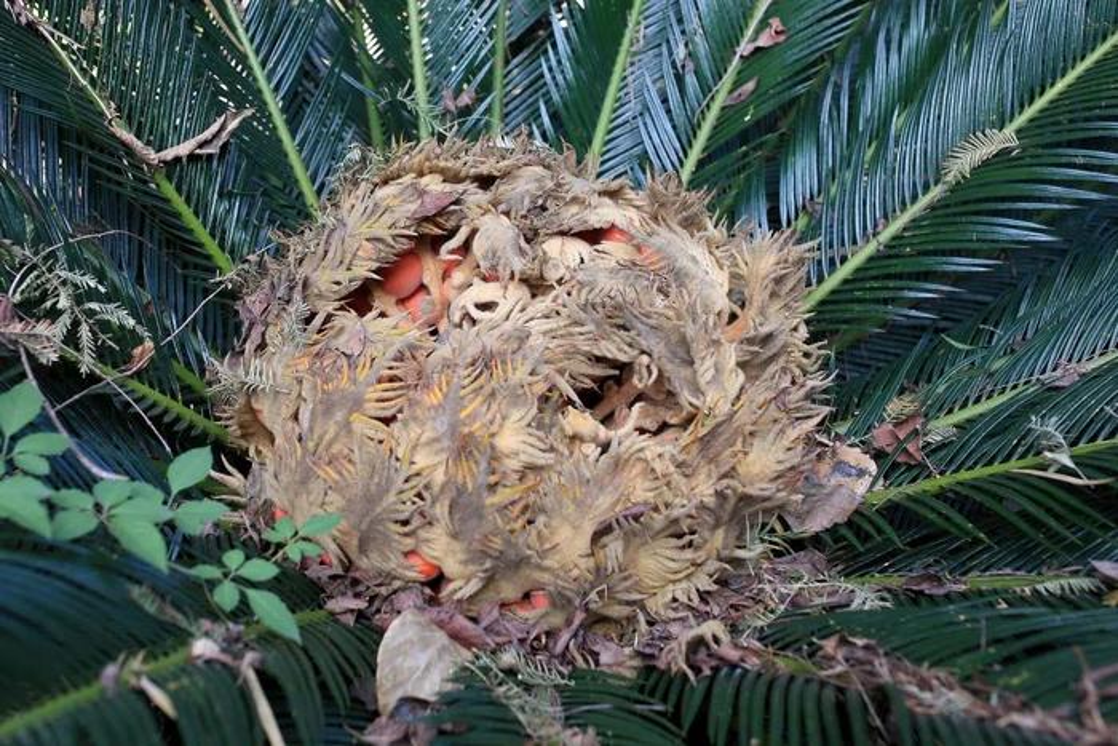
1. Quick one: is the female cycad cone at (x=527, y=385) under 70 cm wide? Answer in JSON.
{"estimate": true}
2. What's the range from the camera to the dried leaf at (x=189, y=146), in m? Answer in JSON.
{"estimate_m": 1.189}
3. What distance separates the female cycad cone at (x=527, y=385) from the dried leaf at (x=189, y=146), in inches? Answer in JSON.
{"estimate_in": 13.4}
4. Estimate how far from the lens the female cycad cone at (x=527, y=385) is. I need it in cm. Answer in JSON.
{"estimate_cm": 102.9}
